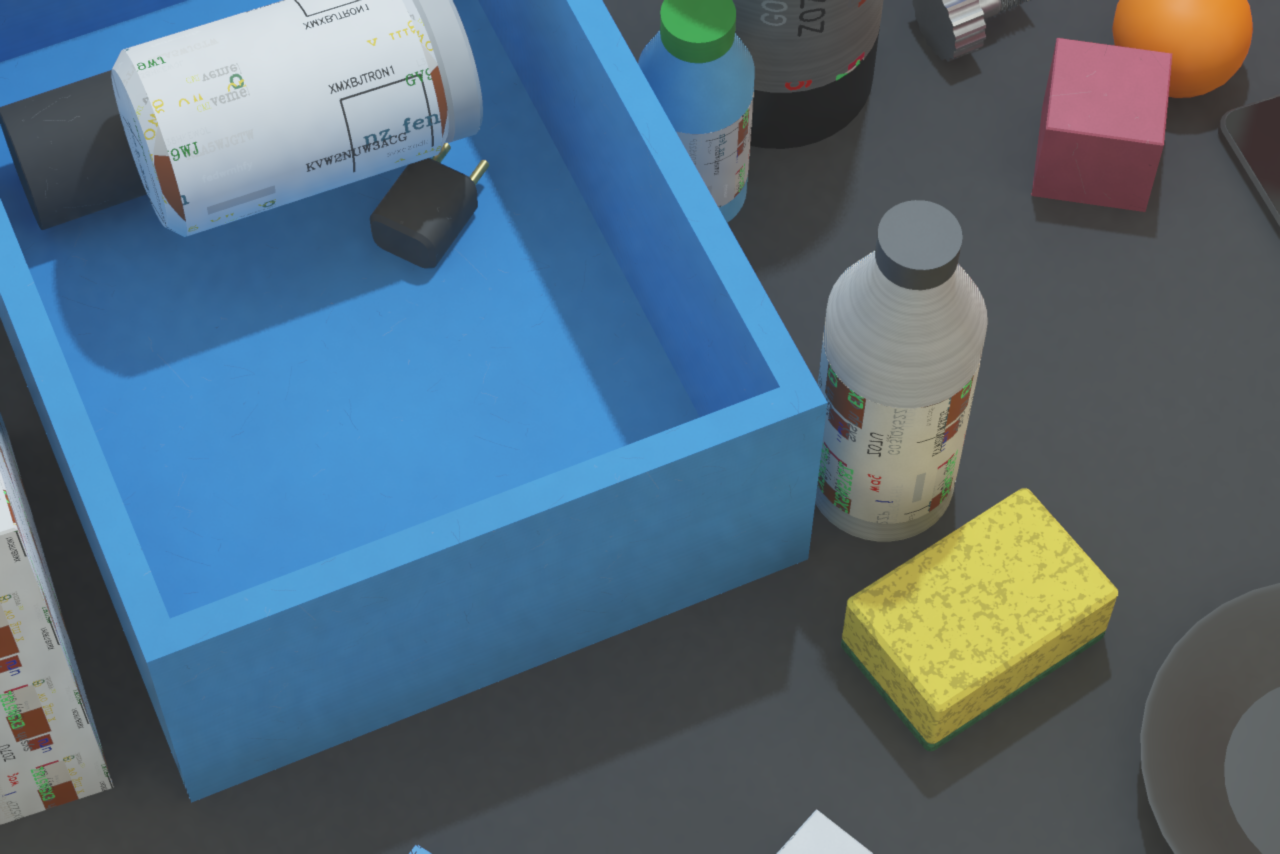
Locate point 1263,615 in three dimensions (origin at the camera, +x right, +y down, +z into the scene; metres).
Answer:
(0.242, 0.073, 1.105)

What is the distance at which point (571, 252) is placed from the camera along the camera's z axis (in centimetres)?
120.7

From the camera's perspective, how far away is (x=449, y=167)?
1.201m

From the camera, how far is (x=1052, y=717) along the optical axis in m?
1.100

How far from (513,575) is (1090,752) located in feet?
0.777

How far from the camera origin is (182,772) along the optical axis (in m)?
1.056

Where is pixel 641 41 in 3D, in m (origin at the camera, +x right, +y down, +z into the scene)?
(0.001, -0.172, 1.269)

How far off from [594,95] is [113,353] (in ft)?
0.749

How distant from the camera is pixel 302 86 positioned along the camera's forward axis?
1118 millimetres

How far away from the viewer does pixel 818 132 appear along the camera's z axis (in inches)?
48.63

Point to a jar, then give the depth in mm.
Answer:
[292,103], 1117 mm

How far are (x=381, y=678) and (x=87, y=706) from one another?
11.3 centimetres

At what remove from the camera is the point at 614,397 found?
1170mm

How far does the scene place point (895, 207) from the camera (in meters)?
1.013

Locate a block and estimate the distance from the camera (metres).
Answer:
[1102,124], 1.186 metres

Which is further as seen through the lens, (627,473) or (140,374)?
(140,374)

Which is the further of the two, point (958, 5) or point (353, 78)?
point (958, 5)

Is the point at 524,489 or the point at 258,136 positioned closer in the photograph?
the point at 524,489

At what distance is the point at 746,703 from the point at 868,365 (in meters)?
0.151
